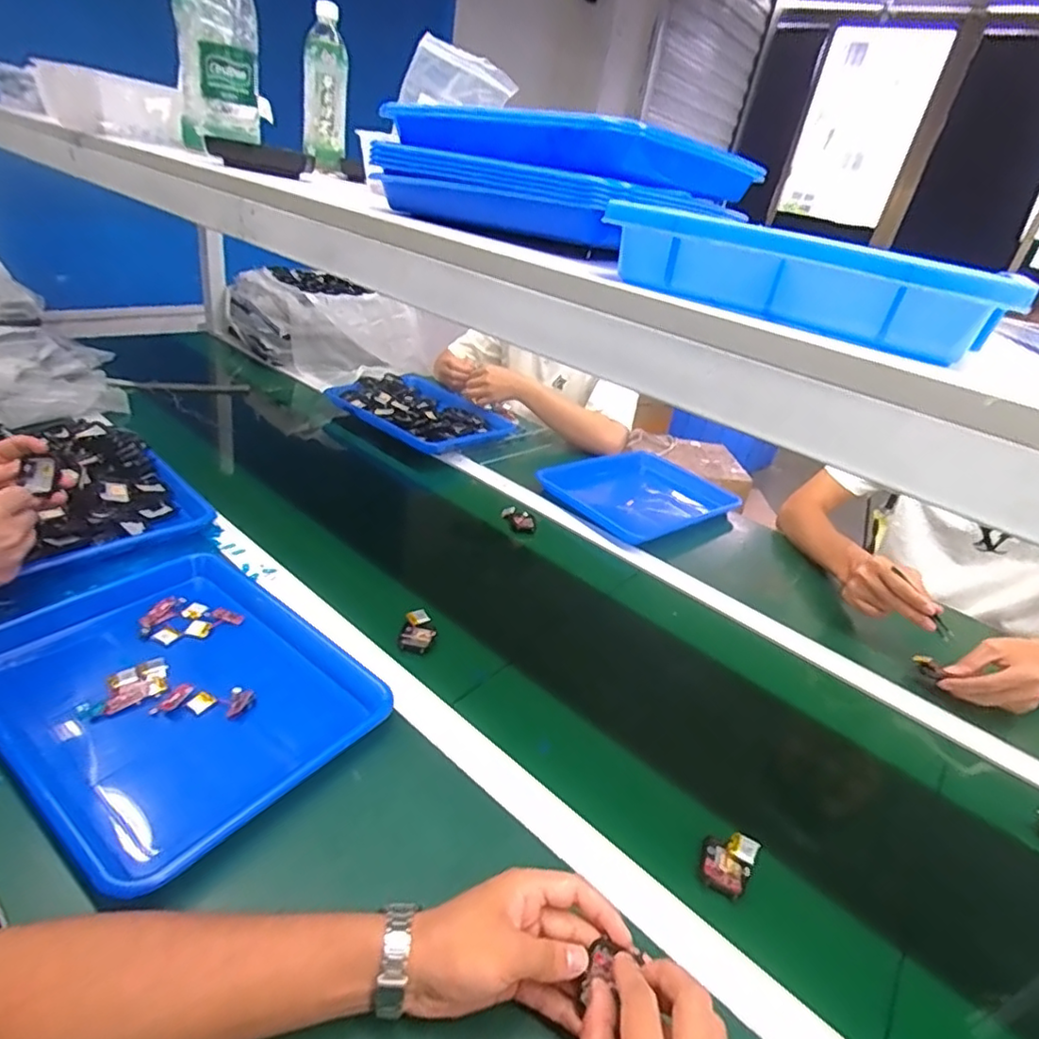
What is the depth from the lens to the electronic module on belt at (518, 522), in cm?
95.1
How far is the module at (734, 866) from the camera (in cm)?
50.4
